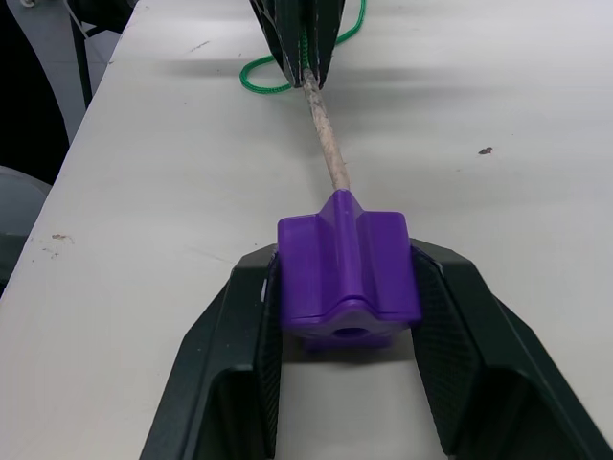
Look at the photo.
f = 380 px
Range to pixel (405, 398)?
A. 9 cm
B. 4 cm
A
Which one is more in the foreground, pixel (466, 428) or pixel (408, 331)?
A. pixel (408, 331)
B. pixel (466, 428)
B
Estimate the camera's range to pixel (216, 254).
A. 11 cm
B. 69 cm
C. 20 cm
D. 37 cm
A
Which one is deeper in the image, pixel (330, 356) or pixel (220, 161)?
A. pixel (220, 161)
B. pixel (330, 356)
A
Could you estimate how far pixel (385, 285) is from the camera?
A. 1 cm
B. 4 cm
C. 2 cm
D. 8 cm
D
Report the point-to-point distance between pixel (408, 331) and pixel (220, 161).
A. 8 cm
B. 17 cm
A
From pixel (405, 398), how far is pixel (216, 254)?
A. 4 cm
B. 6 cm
B
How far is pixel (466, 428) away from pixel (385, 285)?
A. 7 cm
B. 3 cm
B
